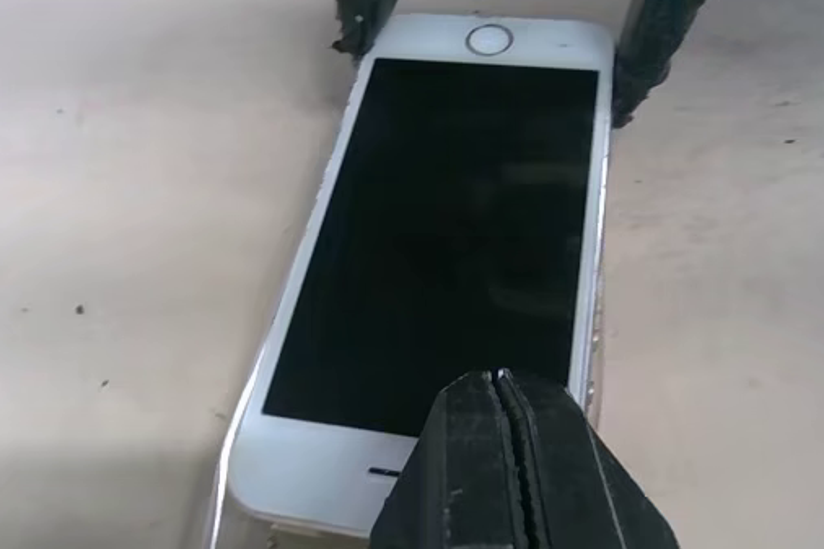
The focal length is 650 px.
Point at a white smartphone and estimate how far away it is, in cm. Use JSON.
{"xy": [445, 264], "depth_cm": 11.7}
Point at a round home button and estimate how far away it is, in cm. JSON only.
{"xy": [489, 39], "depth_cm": 14.0}
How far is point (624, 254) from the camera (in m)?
0.126
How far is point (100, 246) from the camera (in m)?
0.128
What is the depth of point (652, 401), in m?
0.110
